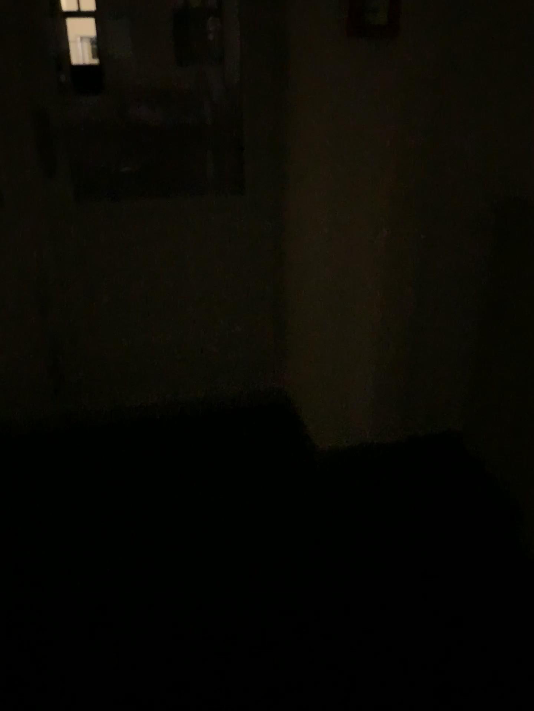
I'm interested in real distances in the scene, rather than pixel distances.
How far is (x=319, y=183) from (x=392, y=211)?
25cm

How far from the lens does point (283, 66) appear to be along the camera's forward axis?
82.0 inches

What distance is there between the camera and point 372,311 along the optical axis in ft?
6.66

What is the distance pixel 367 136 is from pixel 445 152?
10.6 inches

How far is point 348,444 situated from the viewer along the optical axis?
229 cm

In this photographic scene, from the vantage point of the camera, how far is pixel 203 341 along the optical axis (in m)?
2.50

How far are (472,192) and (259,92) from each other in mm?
835

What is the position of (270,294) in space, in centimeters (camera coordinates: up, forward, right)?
(22, 248, 2)

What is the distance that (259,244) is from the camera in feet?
7.79

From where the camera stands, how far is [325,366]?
2.17 m

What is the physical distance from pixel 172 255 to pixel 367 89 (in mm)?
952

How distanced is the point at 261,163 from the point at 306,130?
1.37 ft

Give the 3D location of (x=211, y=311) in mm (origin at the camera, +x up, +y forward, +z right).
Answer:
(149, 2443, -221)

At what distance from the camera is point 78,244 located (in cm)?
219

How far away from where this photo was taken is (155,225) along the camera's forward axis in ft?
7.35

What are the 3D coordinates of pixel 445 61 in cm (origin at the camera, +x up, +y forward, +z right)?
(83, 174, 52)

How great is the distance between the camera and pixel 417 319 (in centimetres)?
212
